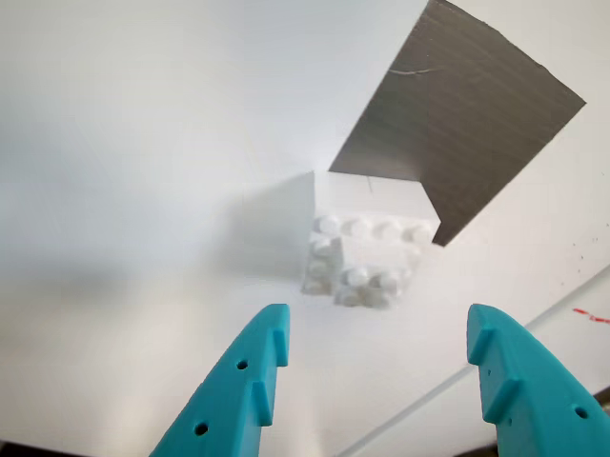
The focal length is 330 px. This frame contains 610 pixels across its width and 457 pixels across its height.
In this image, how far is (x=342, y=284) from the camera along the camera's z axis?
78 millimetres
